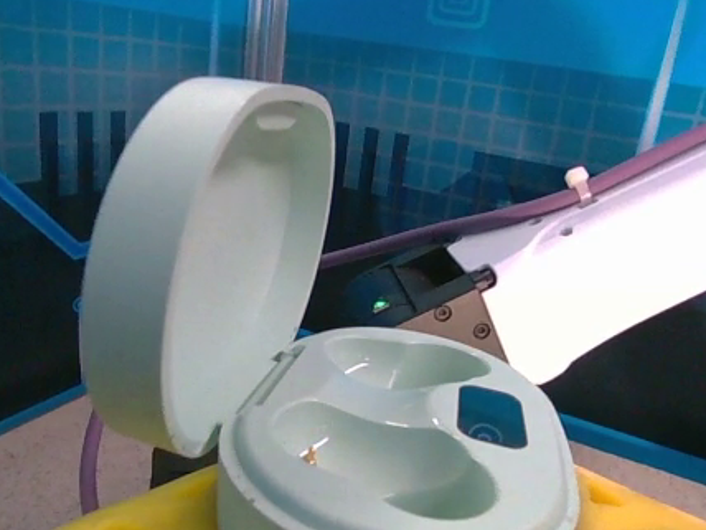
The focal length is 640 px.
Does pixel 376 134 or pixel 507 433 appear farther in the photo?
pixel 376 134

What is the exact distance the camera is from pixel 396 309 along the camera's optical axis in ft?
0.806

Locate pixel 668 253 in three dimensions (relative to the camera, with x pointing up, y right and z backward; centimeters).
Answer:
(0.5, 12.4, -24.6)

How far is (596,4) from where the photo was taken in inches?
26.90

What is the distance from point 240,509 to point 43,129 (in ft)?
2.170

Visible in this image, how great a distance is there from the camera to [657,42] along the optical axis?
664mm

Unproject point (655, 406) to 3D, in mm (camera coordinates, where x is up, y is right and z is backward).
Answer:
(-169, 361, -743)

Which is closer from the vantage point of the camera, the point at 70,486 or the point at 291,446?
the point at 291,446

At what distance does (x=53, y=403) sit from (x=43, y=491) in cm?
17.4

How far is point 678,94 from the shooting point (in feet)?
2.180

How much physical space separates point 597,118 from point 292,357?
2.312 feet

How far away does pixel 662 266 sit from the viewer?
24.7 cm

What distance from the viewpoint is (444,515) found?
66mm

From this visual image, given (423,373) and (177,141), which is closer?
(177,141)

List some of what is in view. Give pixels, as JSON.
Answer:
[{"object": "pale green charging case", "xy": [398, 501]}]

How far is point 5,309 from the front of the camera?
647 millimetres

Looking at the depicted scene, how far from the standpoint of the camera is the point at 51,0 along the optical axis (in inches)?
24.03

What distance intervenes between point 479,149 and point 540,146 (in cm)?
7.4
